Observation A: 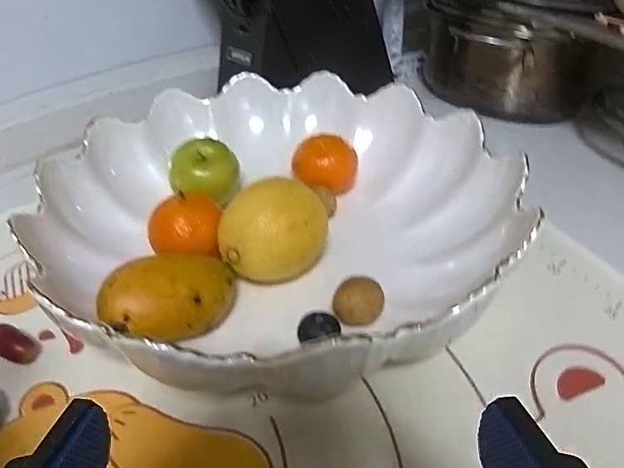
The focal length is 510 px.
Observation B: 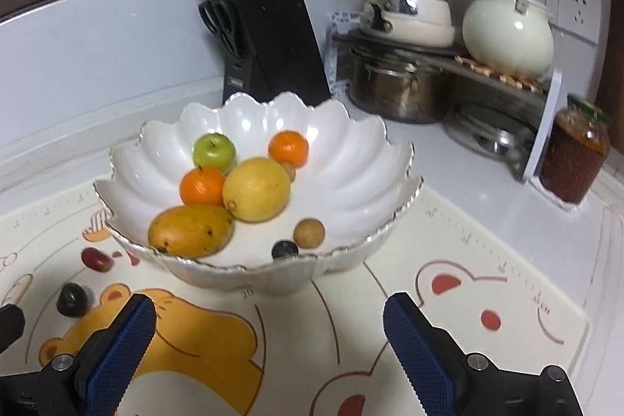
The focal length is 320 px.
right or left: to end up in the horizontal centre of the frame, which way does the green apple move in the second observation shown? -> Right
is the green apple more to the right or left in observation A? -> Left
